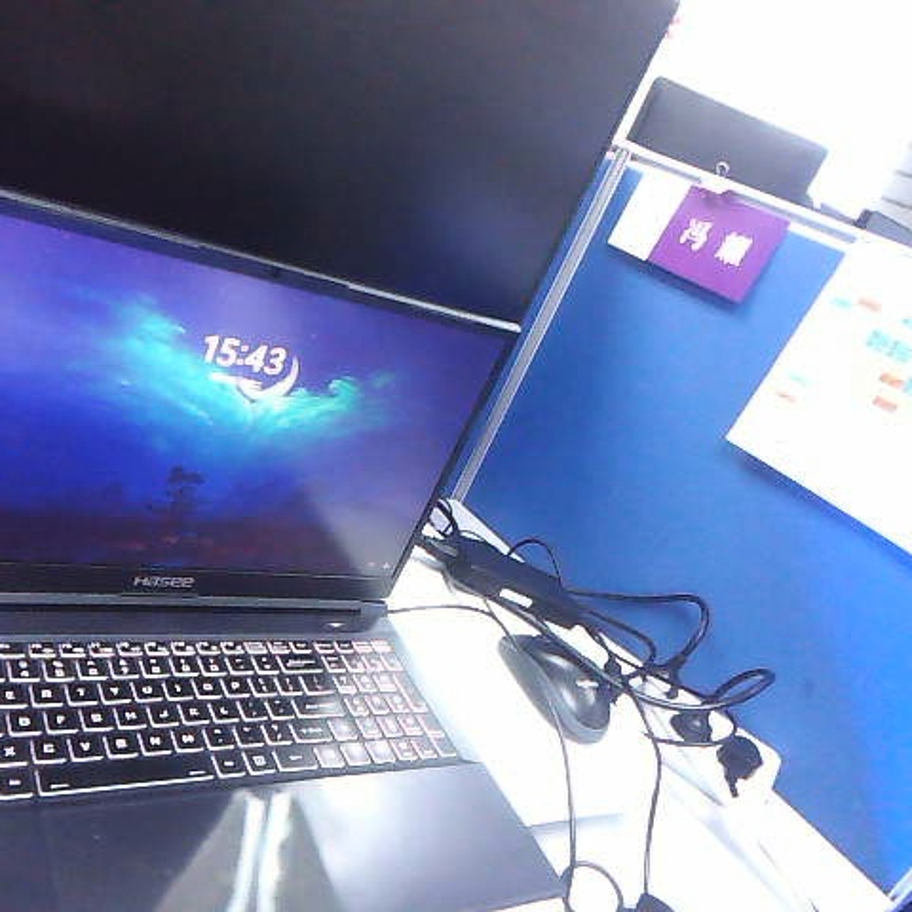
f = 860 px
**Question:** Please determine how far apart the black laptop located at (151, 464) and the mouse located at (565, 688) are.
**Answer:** Approximately 34.8 cm.

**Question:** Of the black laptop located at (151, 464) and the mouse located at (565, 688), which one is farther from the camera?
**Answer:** The mouse.

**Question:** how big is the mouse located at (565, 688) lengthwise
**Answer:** Approximately 9.2 cm.

